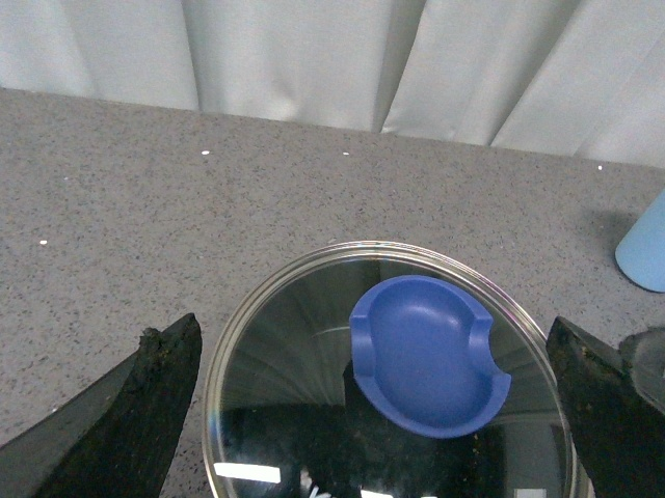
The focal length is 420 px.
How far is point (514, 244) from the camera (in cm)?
37.2
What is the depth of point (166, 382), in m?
0.081
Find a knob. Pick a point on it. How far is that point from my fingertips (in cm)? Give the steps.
Where the fingertips would meet: at (373, 331), depth ≈ 10.2 cm
Knob: at (425, 358), depth ≈ 14.8 cm
Ahead = object depth − fingertip depth = 14.8 − 10.2 = 4.6 cm
Right of the fingertips ≈ 2.3 cm
Down from the fingertips ≈ 1.8 cm
Distance = √(ahead² + right² + down²) = √(4.6² + 2.3² + 1.8²) = 5.4 cm
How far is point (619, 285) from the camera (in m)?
0.359
